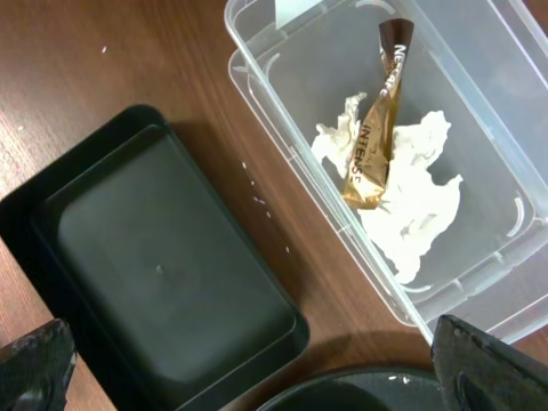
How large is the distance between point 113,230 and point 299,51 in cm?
25.7

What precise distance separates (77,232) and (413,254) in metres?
0.327

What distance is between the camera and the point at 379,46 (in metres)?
0.372

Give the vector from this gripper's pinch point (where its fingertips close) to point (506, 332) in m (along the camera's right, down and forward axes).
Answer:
(0.169, 0.056, 0.172)

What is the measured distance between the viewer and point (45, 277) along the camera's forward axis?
34.9cm

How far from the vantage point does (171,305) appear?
363 millimetres

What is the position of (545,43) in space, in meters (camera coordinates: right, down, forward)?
(0.194, -0.116, 0.273)

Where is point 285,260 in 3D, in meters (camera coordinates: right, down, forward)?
(0.011, 0.055, 0.368)

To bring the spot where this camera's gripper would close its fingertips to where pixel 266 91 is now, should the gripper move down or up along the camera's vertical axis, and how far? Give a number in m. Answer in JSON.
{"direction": "up", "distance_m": 0.120}

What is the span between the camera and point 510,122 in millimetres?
355

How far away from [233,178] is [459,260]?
0.770 feet

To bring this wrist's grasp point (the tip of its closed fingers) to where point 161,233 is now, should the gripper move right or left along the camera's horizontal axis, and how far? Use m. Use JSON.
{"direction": "left", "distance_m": 0.107}

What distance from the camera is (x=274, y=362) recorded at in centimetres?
35.7

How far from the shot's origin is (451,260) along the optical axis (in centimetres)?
36.7

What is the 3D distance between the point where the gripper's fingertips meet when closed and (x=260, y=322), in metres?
0.281

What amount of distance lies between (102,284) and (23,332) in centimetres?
9.6

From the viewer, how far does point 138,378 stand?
0.361 metres

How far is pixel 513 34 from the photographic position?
292mm

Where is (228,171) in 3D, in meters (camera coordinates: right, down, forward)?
(-0.046, -0.033, 0.369)

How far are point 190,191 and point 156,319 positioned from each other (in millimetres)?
131

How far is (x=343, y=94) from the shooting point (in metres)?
0.370

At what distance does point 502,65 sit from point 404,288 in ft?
0.704
